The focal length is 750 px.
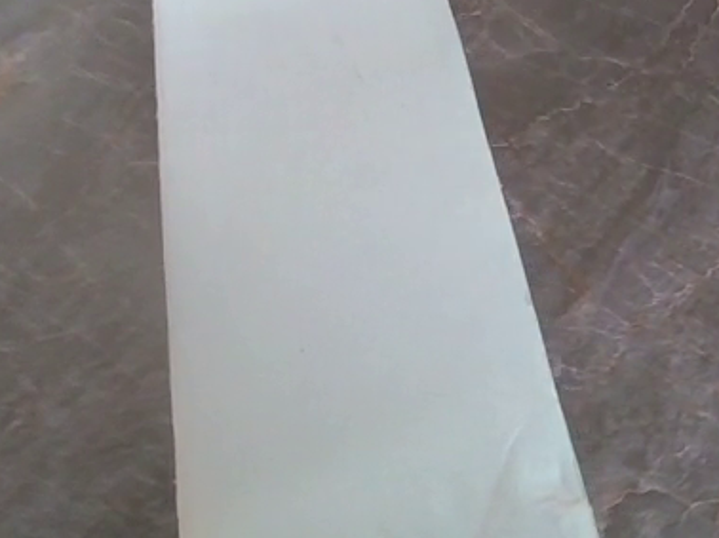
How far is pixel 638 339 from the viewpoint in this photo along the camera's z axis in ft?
0.667

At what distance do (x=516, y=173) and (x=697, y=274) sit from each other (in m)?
0.061

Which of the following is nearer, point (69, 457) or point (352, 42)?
point (352, 42)

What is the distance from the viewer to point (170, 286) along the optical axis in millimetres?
84

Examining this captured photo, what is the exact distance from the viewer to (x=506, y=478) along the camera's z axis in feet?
0.228

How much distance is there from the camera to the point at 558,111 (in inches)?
9.51

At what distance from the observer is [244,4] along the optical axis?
101 mm

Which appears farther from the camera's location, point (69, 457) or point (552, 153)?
point (552, 153)

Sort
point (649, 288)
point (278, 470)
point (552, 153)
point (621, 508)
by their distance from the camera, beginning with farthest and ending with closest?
point (552, 153), point (649, 288), point (621, 508), point (278, 470)

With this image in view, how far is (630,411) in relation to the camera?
0.634 ft

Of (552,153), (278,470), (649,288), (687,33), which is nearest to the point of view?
(278,470)

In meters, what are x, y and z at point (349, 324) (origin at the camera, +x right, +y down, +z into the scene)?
(-0.001, 0.006, 0.079)

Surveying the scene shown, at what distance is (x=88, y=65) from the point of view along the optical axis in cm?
25.2

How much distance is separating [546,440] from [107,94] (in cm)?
21.4

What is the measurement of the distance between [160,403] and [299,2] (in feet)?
0.417

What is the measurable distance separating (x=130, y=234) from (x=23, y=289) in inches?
1.28

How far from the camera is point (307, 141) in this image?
90mm

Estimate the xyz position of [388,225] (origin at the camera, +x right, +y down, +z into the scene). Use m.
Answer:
(0.003, -0.005, 0.083)

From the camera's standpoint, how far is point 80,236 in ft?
0.726

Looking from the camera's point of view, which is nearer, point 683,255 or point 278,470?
point 278,470

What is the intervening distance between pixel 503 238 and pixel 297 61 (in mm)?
35

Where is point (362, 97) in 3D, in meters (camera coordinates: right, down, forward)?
(0.000, -0.020, 0.092)

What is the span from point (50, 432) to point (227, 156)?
5.26 inches
